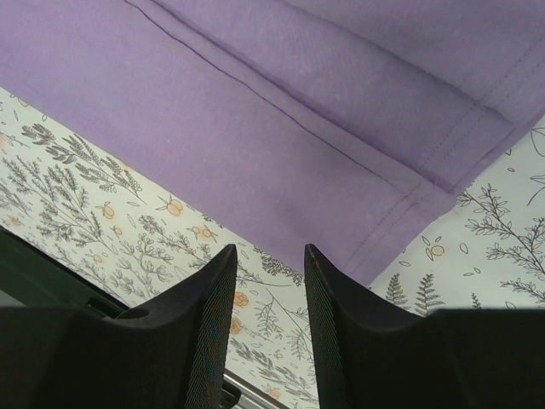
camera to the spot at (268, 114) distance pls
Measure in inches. Around 7.4 inches.
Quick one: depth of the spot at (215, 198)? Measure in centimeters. The camera is 23.2 centimeters from the spot at (215, 198).
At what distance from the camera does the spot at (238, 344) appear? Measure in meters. About 0.318 meters from the camera.
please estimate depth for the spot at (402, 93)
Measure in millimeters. I'd say 160 millimeters.
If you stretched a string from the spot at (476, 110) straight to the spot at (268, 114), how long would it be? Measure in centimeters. About 10.3 centimeters.
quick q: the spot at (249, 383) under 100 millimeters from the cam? no
